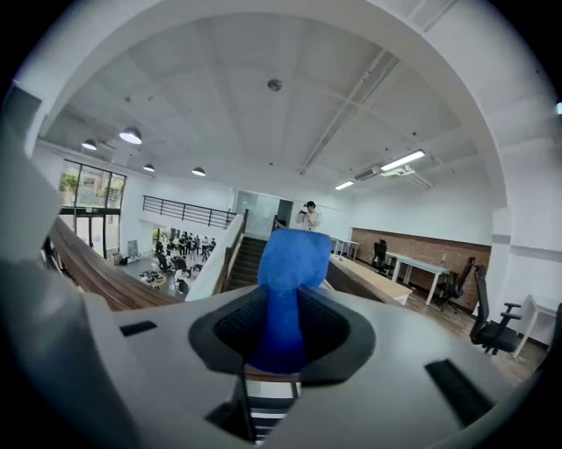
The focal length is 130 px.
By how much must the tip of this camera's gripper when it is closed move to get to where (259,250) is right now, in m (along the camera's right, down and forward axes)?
(-0.979, 1.291, 5.491)

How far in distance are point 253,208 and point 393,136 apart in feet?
23.684

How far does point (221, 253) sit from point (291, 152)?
4.216 m

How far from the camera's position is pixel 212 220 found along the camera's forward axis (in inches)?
243.16

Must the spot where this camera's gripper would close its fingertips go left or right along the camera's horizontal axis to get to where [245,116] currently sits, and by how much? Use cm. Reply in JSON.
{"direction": "left", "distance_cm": 99.3}

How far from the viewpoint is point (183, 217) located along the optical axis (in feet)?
19.173

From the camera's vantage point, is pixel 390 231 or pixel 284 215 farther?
pixel 284 215

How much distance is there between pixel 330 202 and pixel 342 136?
378.6 cm

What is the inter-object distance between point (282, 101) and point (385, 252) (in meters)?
4.565

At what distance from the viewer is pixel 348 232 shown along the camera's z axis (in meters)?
6.481

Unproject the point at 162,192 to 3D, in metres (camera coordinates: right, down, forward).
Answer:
(-6.584, -1.486, 5.780)

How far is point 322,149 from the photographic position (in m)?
3.626

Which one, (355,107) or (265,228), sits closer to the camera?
(355,107)

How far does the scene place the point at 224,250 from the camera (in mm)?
3881

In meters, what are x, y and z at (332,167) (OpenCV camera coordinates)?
(1.942, -2.035, 4.768)

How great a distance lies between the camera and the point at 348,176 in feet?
16.898

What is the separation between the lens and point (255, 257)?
5267mm

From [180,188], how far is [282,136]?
5.913 metres

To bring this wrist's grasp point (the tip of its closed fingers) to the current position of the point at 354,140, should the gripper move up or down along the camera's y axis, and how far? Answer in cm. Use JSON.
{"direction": "up", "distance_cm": 212.4}

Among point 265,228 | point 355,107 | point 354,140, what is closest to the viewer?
point 355,107

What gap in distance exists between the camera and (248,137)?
4.050m

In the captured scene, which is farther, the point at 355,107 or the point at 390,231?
the point at 390,231

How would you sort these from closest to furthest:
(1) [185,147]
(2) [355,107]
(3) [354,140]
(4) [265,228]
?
1. (2) [355,107]
2. (3) [354,140]
3. (1) [185,147]
4. (4) [265,228]

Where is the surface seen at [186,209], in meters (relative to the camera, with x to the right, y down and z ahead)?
(-4.888, -0.524, 5.910)

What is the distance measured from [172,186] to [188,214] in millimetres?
1918

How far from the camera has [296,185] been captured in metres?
6.276

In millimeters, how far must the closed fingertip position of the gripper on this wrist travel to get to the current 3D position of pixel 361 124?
3556
